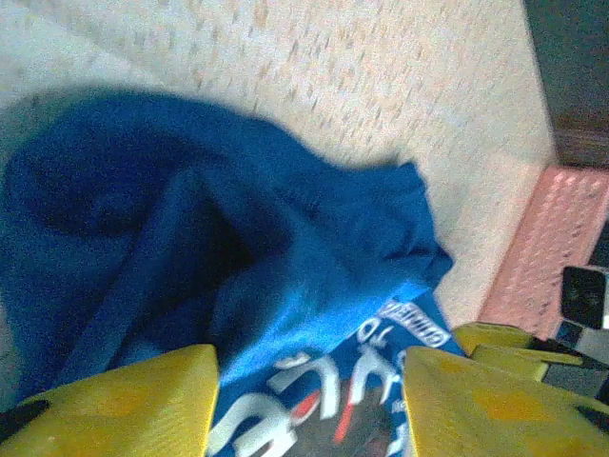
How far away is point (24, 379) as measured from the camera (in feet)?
0.345

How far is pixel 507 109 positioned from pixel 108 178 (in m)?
0.355

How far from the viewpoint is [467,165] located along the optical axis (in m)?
0.313

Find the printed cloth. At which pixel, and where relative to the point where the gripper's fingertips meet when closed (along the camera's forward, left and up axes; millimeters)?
(286, 248), offset (8, 6, 29)

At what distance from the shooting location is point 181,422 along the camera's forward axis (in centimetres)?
6.9

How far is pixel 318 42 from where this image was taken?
0.488 ft

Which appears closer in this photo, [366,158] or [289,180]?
[289,180]

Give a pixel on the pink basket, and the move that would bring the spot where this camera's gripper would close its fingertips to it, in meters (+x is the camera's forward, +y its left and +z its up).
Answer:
(560, 248), offset (0.414, -0.353, 0.007)

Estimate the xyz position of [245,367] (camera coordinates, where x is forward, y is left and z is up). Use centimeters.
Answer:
(10.5, 1.7, -4.0)

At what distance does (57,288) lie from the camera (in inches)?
3.81

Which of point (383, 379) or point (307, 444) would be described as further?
point (383, 379)

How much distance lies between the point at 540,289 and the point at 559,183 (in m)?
0.157

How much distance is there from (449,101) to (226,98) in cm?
18.0

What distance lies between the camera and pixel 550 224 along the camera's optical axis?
522 mm

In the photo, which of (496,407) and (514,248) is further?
(514,248)

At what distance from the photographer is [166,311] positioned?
0.356 ft

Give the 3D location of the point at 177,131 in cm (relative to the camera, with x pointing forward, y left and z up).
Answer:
(10.5, 3.6, 2.7)

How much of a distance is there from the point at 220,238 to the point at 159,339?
3.3cm

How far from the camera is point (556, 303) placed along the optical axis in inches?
19.37
